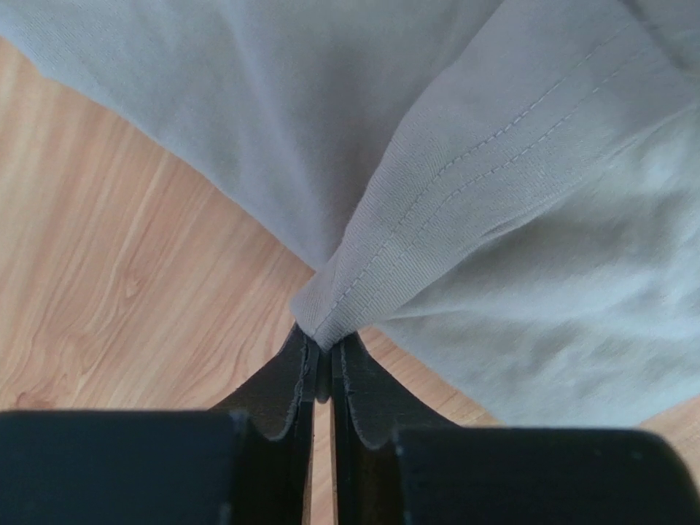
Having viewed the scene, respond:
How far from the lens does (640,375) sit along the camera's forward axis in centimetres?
17.0

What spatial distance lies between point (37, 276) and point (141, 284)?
0.051m

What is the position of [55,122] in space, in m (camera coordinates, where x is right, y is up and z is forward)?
(-0.110, 0.052, 0.171)

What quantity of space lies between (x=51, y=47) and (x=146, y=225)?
68mm

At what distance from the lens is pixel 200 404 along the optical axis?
8.52 inches

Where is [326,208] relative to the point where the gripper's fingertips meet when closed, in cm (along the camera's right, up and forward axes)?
(-0.1, 3.9, 1.5)

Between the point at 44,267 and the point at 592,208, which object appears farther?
the point at 44,267

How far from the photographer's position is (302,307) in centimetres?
14.1

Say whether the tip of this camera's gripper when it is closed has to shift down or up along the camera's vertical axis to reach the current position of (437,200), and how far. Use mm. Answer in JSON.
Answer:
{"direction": "up", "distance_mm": 38}

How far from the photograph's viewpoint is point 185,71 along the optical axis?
0.510ft

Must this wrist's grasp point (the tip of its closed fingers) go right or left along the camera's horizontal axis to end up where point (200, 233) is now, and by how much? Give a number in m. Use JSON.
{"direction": "left", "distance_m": 0.050}

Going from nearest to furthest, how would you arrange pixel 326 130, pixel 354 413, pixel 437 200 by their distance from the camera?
pixel 354 413, pixel 437 200, pixel 326 130

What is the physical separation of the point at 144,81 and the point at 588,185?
14.7 centimetres

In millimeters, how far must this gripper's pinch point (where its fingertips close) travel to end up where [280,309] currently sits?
44

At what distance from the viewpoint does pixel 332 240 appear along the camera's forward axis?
168 millimetres

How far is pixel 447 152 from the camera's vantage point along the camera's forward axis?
13.1 centimetres

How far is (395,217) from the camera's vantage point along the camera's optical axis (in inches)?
5.20

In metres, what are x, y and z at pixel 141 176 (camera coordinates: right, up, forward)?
(-0.079, 0.033, 0.174)

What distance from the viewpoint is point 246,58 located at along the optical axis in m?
0.152

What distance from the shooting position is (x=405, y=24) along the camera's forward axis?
0.141 meters

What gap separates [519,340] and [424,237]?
0.210 feet

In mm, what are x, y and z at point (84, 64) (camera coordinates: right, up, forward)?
(-90, 67, 156)

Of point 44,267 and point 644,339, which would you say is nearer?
point 644,339

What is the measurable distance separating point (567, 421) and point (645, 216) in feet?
0.275

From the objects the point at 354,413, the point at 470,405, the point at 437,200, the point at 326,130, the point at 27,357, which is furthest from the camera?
the point at 27,357

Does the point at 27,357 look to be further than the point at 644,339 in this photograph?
Yes

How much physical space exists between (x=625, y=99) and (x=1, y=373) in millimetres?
290
